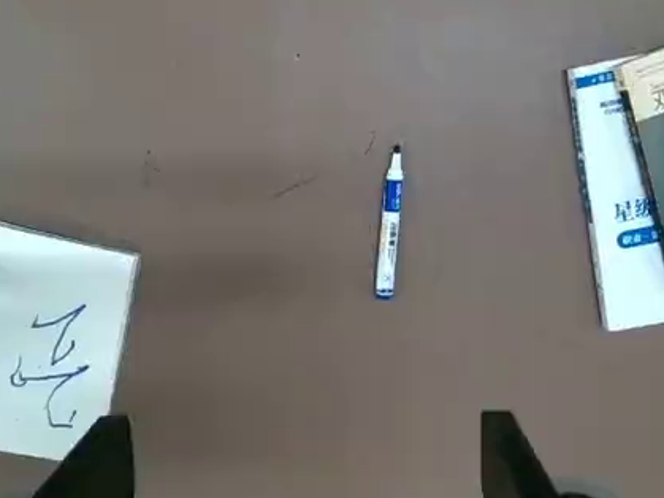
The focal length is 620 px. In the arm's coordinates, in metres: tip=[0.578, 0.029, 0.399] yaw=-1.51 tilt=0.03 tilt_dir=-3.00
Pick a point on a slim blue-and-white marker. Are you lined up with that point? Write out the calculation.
Slim blue-and-white marker: at (395, 175)
Spot straight below the gripper: (336, 201)
Error right in the picture ≈ 0.051 m
Error up in the picture ≈ 0.024 m
Picture right, in the arm's axes = (cos(yaw), sin(yaw)) = (cos(-1.51), sin(-1.51)) = (0.061, -0.998)
Picture up, in the arm's axes = (-sin(yaw), cos(yaw)) = (0.998, 0.061)
Move = error right · picture right + error up · picture up = 0.051 · (0.061, -0.998) + 0.024 · (0.998, 0.061) = (0.027, -0.049) m
New position = tip + move = (0.578, 0.029) + (0.027, -0.049) = (0.605, -0.020) m
Length of the move = √(0.027² + (-0.049)²) = 0.056 m
Lined up (within 0.02 m)? 0.056 ≥ 0.02, so no
